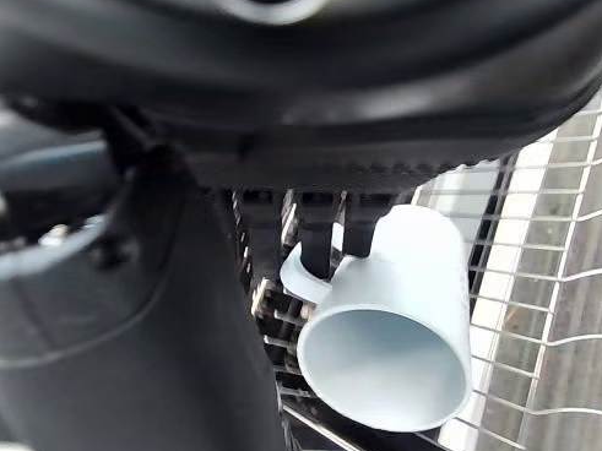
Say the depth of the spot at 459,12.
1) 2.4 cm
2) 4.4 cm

2

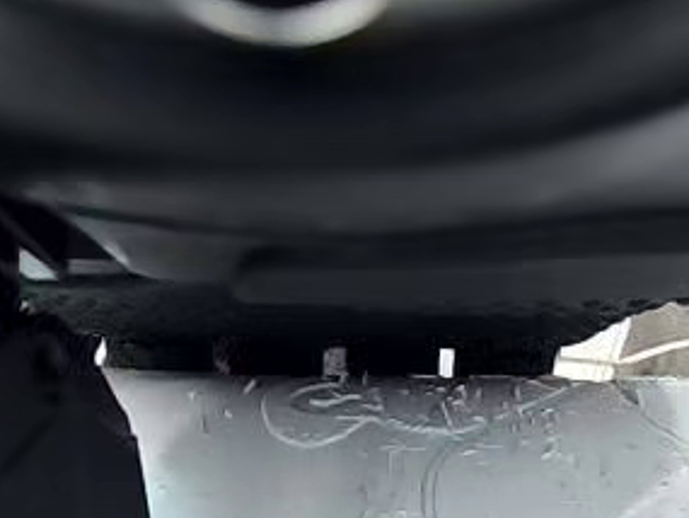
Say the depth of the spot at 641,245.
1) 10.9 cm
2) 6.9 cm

2

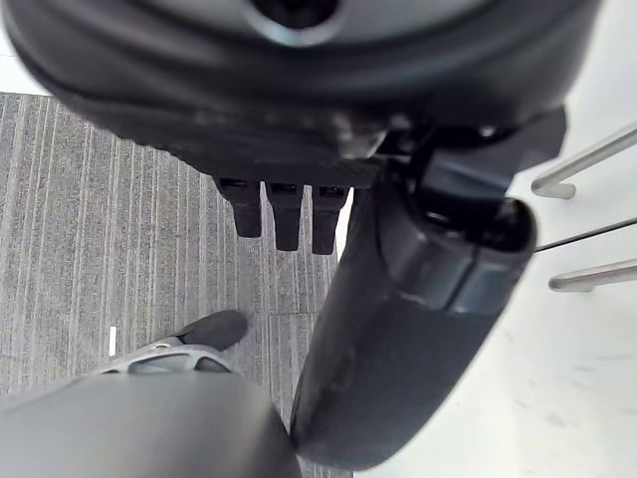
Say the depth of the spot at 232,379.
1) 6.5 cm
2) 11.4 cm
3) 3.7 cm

2

